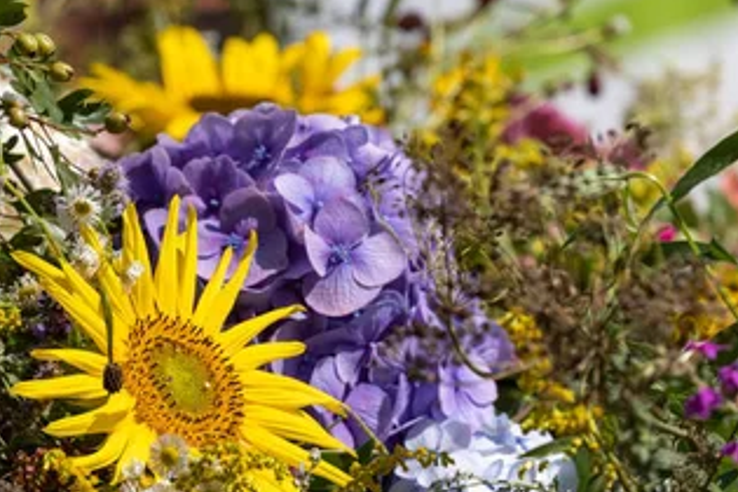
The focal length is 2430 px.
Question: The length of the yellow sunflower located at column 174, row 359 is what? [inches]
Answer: 5 in.

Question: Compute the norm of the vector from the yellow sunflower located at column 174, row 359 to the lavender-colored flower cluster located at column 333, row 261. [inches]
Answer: 3 in.

